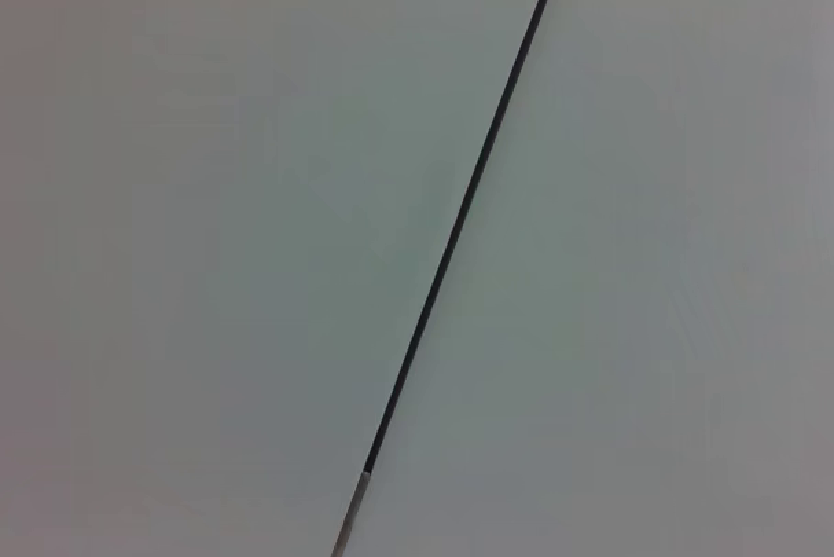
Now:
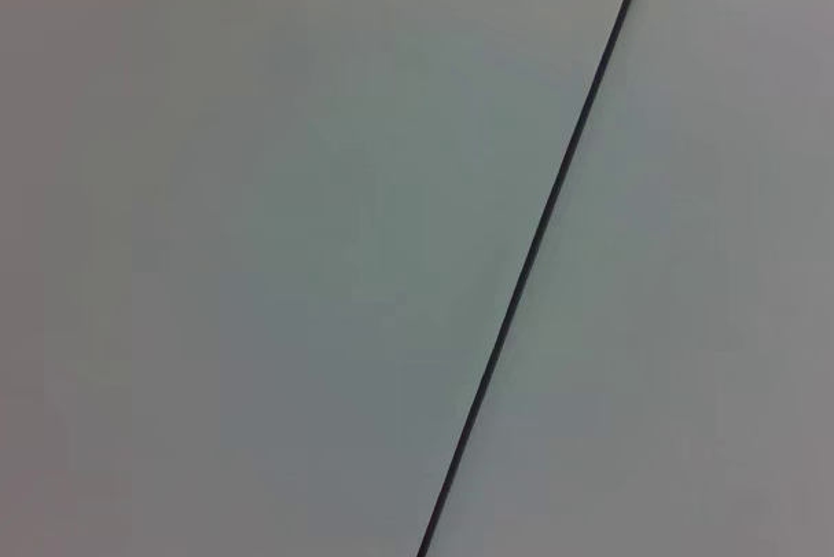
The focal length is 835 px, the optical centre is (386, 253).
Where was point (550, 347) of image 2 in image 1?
[500, 252]
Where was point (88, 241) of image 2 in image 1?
[19, 139]
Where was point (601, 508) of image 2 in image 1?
[550, 409]
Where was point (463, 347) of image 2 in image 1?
[413, 252]
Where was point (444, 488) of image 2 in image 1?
[394, 393]
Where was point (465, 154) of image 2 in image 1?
[414, 54]
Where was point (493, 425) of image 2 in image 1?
[444, 330]
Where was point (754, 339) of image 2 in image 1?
[704, 241]
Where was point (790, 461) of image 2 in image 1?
[737, 362]
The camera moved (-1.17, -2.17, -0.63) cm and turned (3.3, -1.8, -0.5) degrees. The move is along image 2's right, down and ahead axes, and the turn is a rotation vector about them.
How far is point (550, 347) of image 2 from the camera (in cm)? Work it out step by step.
Same point in image 1: (500, 252)
Lens distortion: small
Corrected for the turn = (500, 252) rotated by (-3.3, 1.8, 0.5) degrees = (527, 301)
Shift in y = 301 - 347 = -46 px
Pixels from centre = 301 - 253 = 48 px
Depth = (focal length * move down - pixels from centre * move ahead) / shift = (835 * (-2.17) - 48 * (-0.63)) / (-46) = (-1811.95 - (-30.24)) / (-46) = -1781.71 / (-46) = 38.7 cm
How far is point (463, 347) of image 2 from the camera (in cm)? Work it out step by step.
Same point in image 1: (413, 252)
Lens distortion: small
Corrected for the turn = (413, 252) rotated by (-3.3, 1.8, 0.5) degrees = (439, 301)
Shift in y = 301 - 347 = -46 px
Pixels from centre = 301 - 253 = 48 px
Depth = (focal length * move down - pixels from centre * move ahead) / shift = (835 * (-2.17) - 48 * (-0.63)) / (-46) = (-1811.95 - (-30.24)) / (-46) = -1781.71 / (-46) = 38.7 cm
